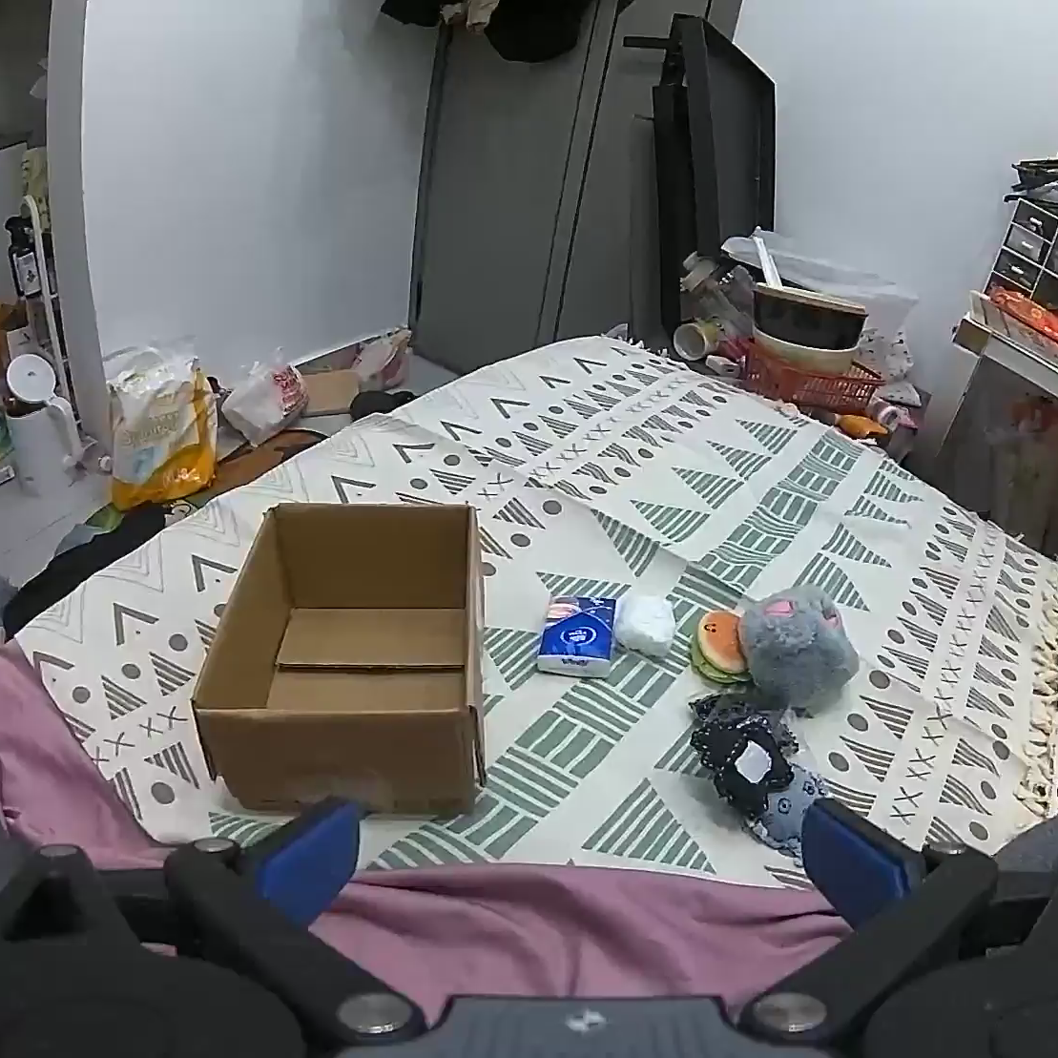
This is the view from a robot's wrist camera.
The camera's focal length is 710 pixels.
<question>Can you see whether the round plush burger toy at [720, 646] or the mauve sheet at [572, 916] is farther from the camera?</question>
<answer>The round plush burger toy</answer>
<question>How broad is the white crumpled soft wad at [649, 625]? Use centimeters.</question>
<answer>4.7 centimeters</answer>
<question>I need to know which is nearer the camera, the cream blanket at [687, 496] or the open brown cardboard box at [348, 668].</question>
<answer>The open brown cardboard box</answer>
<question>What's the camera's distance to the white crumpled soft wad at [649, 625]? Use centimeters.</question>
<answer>52.2 centimeters</answer>
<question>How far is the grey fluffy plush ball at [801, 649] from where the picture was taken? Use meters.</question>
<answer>0.469 meters</answer>
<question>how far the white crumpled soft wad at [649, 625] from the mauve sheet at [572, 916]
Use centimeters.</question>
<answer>23.0 centimeters</answer>
